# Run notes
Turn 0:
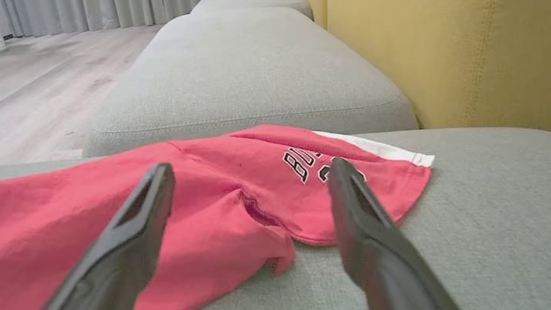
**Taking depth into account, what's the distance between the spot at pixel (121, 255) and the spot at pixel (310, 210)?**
The actual distance between the spot at pixel (121, 255) and the spot at pixel (310, 210) is close to 8.4 in.

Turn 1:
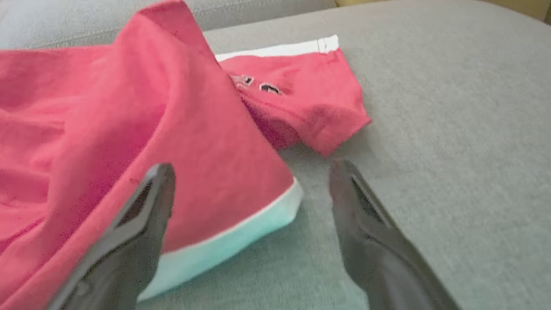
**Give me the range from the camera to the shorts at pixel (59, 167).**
The distance between the lens and the shorts at pixel (59, 167) is 5.9 in.

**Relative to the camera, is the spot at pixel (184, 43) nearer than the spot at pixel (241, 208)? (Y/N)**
N

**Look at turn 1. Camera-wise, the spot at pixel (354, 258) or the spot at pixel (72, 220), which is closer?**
Of the spot at pixel (72, 220) and the spot at pixel (354, 258), the one nearer the lens is the spot at pixel (354, 258).

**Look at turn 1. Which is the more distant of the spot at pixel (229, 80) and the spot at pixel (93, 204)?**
Out of the spot at pixel (229, 80) and the spot at pixel (93, 204), the one further from the camera is the spot at pixel (229, 80).

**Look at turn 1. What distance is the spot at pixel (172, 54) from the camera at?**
The camera's distance to the spot at pixel (172, 54) comes out to 6.8 in.

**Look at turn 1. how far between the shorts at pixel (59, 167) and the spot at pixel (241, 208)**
Going straight from the shorts at pixel (59, 167) to the spot at pixel (241, 208) covers 3.0 in.

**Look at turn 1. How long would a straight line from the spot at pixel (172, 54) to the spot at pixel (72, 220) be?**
Measured in 3D, the distance from the spot at pixel (172, 54) to the spot at pixel (72, 220) is 3.3 in.

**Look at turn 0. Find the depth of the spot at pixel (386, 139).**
Looking through the camera, the spot at pixel (386, 139) is about 16.9 in away.

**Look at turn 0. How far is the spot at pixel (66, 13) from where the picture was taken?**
The distance between the lens and the spot at pixel (66, 13) is 132.4 in.

